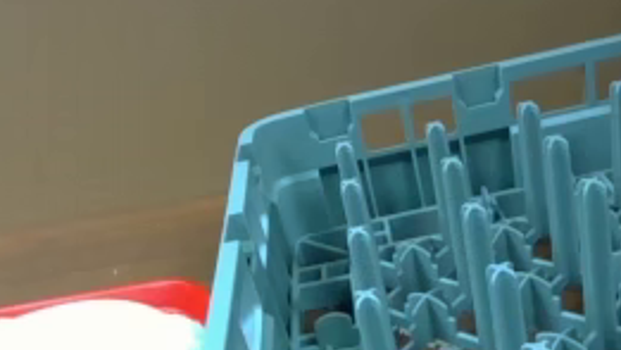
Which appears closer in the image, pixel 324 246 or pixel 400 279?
pixel 400 279

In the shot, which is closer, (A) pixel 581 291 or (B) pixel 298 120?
(A) pixel 581 291

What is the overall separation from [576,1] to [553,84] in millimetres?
113

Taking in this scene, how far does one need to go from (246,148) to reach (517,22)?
244 millimetres

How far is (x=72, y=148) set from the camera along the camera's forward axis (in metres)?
0.647

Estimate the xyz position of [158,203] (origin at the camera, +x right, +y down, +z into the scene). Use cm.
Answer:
(-13.0, 2.5, 66.1)

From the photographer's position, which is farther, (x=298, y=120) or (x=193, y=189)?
(x=193, y=189)

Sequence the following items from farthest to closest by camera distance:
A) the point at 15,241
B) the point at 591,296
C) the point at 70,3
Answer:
the point at 15,241
the point at 70,3
the point at 591,296

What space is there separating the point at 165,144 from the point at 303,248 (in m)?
0.193

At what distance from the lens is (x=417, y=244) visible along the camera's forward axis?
0.470 m

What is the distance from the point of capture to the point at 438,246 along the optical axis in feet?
1.540

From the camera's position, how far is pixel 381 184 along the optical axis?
1.661ft

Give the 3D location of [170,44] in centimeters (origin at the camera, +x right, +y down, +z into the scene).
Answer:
(-10.9, -10.1, 60.3)

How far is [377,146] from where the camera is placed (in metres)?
0.499

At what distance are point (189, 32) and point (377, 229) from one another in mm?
220

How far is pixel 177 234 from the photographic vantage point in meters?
0.602

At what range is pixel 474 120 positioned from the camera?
486 millimetres

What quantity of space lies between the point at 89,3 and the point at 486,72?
0.308 m

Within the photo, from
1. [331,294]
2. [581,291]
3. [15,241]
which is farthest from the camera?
[15,241]

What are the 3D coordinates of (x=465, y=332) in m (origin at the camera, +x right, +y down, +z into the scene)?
(0.081, 0.082, 0.400)

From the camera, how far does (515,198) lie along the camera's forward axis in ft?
1.600

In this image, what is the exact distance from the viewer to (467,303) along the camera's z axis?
412mm

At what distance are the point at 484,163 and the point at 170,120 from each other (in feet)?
0.866
